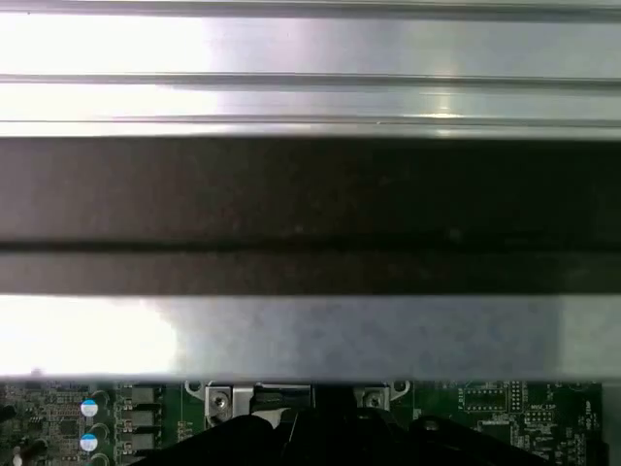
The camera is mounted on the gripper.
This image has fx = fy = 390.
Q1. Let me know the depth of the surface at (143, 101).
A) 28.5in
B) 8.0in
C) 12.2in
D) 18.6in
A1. B

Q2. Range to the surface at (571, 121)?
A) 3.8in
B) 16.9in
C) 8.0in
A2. C

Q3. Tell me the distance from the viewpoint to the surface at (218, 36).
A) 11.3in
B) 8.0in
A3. B

